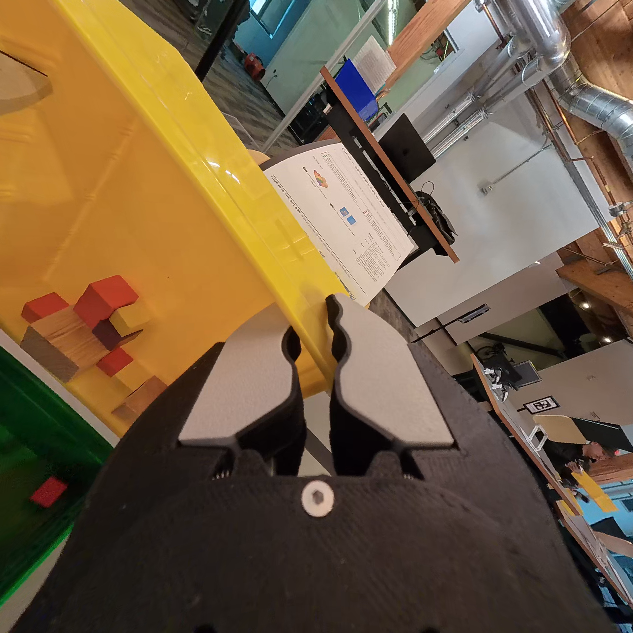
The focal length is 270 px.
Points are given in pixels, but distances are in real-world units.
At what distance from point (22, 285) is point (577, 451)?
3.575m

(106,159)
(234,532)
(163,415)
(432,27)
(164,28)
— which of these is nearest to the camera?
(234,532)

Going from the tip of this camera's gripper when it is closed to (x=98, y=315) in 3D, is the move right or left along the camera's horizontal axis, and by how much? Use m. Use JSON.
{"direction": "left", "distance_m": 0.171}

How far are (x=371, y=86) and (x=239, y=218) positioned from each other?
5.390 feet

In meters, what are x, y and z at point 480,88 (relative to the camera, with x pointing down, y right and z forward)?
(-2.635, 1.898, 3.074)

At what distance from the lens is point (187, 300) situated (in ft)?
0.706

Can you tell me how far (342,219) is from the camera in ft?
1.618

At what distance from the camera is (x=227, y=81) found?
4367 mm

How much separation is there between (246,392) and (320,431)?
64.5 cm

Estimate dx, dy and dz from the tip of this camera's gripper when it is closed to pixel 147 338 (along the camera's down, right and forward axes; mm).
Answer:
(29, -145, 83)

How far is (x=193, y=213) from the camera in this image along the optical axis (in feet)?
0.611

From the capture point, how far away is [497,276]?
13.978 feet

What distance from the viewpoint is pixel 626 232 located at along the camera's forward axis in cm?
276.6

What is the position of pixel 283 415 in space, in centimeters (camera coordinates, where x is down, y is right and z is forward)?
(2.6, -0.9, 6.9)

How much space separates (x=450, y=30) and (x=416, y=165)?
2605mm

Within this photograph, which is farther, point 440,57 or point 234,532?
point 440,57

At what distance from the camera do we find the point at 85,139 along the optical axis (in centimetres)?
16.3

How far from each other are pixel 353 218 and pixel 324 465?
1.781 ft

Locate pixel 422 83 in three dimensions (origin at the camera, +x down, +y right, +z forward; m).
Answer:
(-2.755, 1.256, 3.137)

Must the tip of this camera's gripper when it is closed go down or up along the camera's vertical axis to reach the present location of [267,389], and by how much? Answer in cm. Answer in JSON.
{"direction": "down", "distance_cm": 3.1}

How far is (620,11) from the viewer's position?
2.419 meters

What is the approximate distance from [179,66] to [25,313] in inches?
8.84

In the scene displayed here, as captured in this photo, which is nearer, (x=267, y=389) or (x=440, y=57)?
(x=267, y=389)

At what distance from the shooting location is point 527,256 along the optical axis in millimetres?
4043

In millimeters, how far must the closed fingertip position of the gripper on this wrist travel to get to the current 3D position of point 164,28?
5272

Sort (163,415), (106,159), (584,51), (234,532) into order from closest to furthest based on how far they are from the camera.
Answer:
(234,532) → (163,415) → (106,159) → (584,51)

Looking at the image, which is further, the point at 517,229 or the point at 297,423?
the point at 517,229
